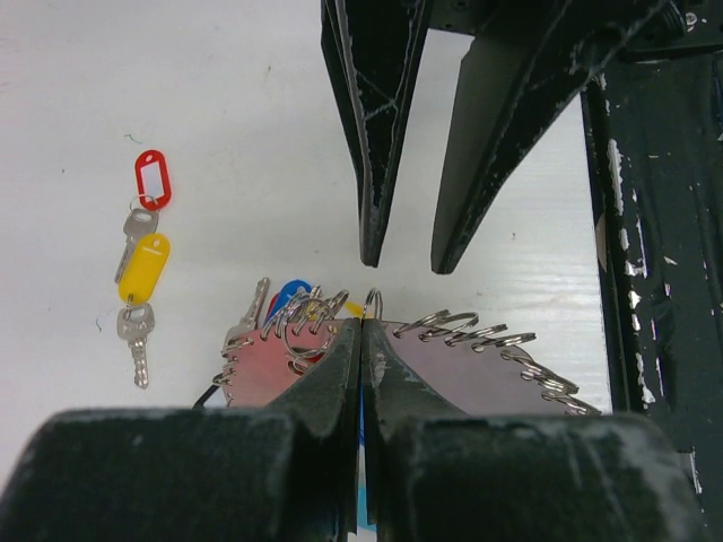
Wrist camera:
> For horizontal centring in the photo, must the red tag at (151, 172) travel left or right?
Right.
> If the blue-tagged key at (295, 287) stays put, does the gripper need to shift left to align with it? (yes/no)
Yes.
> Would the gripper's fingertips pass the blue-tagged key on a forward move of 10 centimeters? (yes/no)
Yes.
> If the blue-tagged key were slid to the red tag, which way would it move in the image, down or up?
Up.
